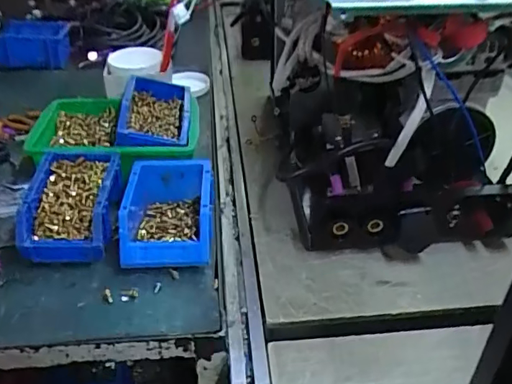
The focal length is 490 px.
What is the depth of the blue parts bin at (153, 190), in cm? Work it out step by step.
Edge pixels: (165, 160), (165, 267)
Actual size ~ 14.0 cm
Size in the image = 267 - 160 = 107 px
Depth = focal length * actual size / size in the image = 490 * 14.0 / 107 = 64.1 cm
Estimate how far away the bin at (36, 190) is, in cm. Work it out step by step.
Edge pixels: (67, 152), (67, 263)
Actual size ~ 14.7 cm
Size in the image = 263 - 152 = 111 px
Depth = focal length * actual size / size in the image = 490 * 14.7 / 111 = 64.9 cm
